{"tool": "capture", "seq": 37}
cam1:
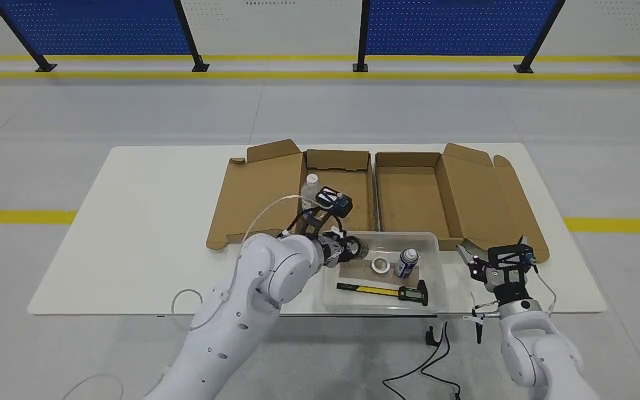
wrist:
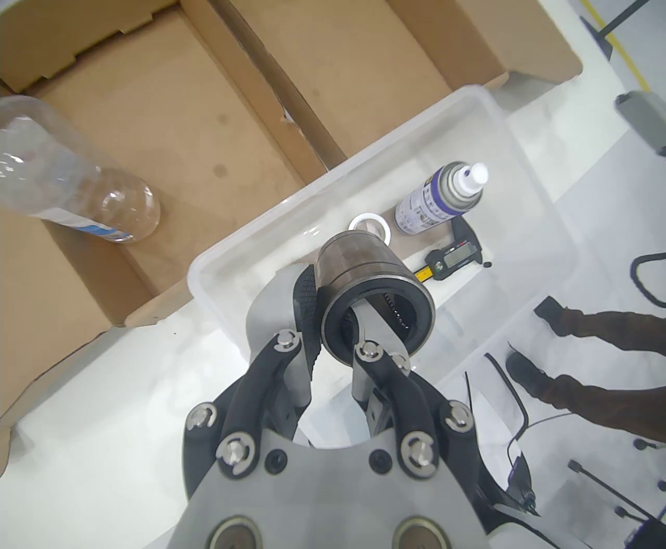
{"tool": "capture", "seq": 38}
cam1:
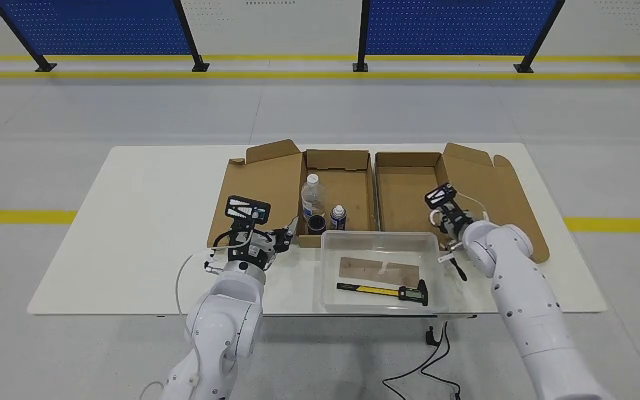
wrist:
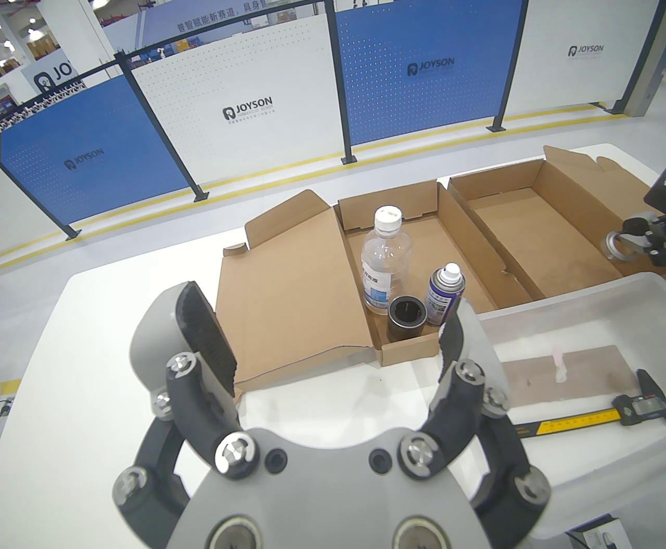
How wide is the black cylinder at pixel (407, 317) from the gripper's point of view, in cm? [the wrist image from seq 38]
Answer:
roughly 4.8 cm
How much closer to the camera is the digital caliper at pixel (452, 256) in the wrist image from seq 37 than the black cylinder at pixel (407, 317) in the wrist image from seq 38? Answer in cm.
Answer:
5.5 cm
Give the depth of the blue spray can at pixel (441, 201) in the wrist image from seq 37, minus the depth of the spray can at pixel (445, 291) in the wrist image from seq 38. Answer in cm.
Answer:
-10.7 cm
